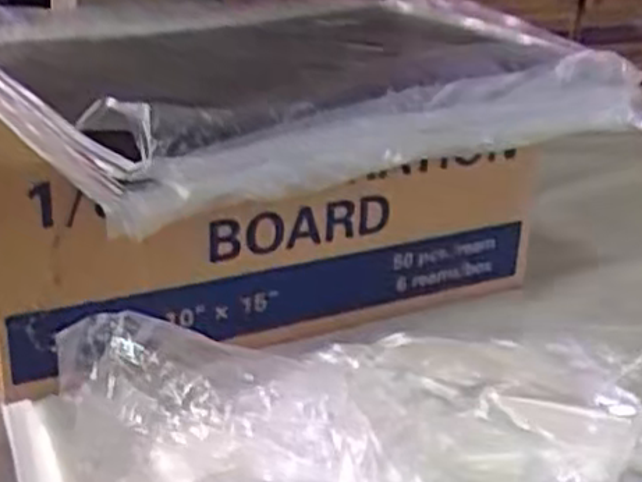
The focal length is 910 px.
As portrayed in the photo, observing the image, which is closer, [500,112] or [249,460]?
[249,460]

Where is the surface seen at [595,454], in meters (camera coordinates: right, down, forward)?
(0.197, 0.153, 0.658)

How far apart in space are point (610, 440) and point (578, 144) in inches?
32.71

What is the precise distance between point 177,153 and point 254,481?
21.9 centimetres

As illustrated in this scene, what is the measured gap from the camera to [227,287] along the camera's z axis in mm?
784

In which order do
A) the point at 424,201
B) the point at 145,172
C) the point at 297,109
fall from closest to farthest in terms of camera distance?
the point at 145,172, the point at 297,109, the point at 424,201

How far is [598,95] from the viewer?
846mm

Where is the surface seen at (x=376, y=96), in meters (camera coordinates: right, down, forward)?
(0.042, -0.109, 0.691)

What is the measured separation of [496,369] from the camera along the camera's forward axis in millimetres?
748

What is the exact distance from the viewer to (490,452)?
2.169 ft

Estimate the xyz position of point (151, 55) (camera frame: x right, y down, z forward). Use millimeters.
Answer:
(-163, -178, 872)

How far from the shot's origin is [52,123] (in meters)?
0.690

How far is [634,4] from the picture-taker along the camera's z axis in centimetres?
231.0

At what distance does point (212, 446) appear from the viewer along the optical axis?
0.607 m

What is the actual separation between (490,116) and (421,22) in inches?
12.45

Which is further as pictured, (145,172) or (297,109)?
(297,109)

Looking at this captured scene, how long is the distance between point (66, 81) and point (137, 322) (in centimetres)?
39.1

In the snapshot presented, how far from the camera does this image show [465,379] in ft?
2.430

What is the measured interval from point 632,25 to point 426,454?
2077 millimetres

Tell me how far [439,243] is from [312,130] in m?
0.258

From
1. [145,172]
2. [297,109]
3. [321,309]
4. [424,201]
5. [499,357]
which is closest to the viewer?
[145,172]

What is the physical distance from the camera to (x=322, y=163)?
655 mm
